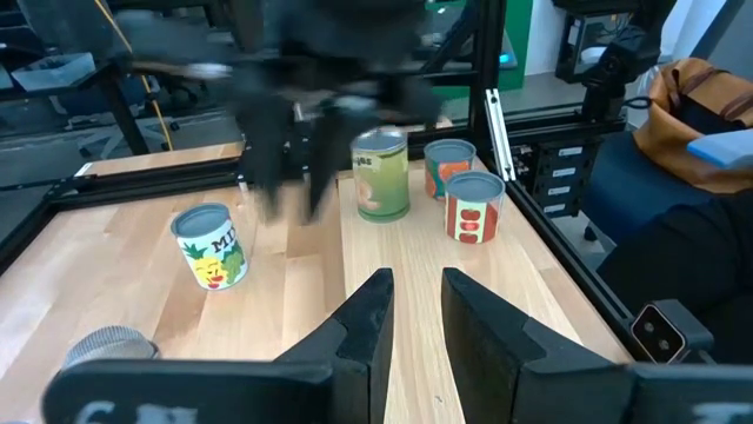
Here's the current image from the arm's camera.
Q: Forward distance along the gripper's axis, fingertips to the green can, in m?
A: 0.328m.
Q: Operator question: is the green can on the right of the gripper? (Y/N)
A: N.
